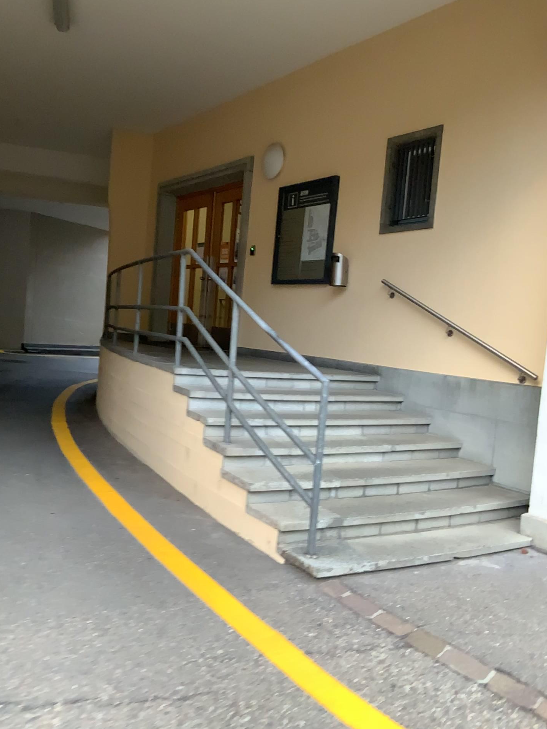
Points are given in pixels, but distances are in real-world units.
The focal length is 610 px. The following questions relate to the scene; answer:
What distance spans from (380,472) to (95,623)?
2.44m

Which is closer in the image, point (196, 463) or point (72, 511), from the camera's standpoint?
point (72, 511)

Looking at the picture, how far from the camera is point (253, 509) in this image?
369cm

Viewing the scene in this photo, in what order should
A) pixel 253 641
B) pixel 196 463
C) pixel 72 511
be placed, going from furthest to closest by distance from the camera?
1. pixel 196 463
2. pixel 72 511
3. pixel 253 641

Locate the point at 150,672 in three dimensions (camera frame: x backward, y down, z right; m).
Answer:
(-2.31, 1.16, -0.46)

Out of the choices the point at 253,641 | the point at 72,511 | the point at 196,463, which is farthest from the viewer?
the point at 196,463

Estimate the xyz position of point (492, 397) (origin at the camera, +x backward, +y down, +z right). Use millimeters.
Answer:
(-4790, 257, 1713)

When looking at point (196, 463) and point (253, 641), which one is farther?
point (196, 463)

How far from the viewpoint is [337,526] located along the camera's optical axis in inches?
146

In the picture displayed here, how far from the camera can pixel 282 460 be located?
404 centimetres

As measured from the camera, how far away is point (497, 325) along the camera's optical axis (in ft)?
15.3

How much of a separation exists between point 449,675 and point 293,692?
66cm

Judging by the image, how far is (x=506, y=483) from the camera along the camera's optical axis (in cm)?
467

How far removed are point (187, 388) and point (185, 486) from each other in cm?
85

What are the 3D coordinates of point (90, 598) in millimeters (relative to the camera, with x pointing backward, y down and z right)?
(-2800, 1067, -837)

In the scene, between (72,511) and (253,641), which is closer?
(253,641)

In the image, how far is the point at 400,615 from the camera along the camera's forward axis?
9.62 feet

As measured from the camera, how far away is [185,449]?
4334mm

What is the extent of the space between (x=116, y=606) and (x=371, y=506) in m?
1.85

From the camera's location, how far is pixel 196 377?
4872mm

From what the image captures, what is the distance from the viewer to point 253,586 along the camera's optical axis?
3109mm

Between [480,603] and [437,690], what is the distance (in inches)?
32.7

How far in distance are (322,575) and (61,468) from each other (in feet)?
7.90
